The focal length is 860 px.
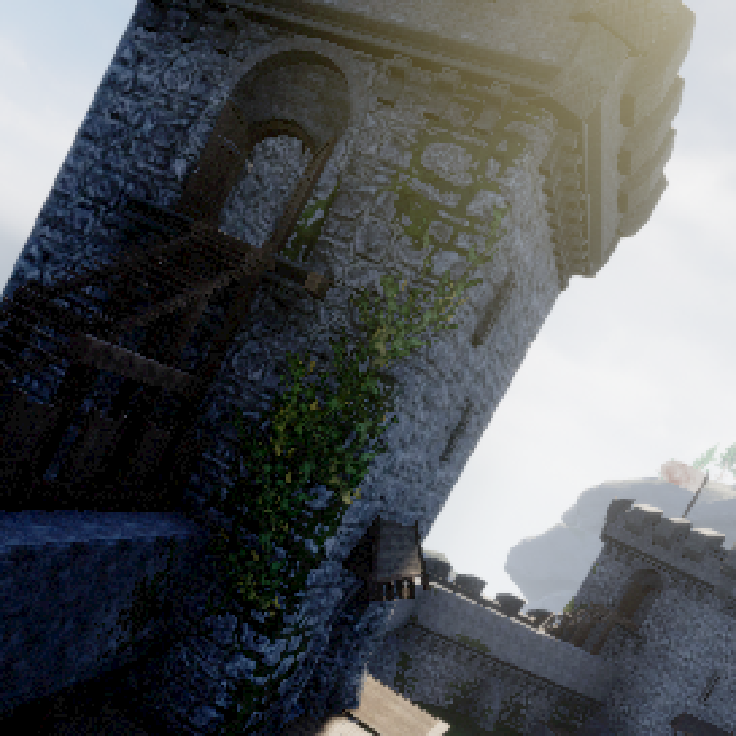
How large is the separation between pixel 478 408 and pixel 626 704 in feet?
141

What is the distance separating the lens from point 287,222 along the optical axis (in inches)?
715

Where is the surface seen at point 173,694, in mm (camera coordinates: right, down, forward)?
(-3887, 6610, 16561)

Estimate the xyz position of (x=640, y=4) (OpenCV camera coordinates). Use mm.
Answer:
(4350, -6056, 16610)

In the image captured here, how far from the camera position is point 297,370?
56.1 ft

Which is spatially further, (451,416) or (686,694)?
(686,694)

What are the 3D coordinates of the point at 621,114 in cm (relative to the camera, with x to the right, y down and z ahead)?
(484, -501, 1954)

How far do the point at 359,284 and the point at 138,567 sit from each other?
6946 millimetres

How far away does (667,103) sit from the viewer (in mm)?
21130

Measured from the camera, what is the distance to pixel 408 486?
67.2 ft

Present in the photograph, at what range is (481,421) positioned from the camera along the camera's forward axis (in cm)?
2477

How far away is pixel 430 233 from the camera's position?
17.2 metres

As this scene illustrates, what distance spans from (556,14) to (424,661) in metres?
44.0

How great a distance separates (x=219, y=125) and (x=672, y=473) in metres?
51.8

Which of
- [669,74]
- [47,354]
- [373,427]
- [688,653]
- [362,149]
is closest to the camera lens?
[47,354]

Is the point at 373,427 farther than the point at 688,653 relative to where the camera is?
No

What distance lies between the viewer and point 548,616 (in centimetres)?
5978

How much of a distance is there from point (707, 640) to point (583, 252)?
41975 millimetres

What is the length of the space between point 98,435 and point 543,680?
50912mm

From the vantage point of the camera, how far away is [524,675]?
5668cm

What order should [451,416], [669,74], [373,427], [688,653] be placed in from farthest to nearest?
1. [688,653]
2. [451,416]
3. [669,74]
4. [373,427]

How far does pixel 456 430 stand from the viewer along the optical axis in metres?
22.1

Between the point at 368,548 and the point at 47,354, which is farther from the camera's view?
the point at 368,548
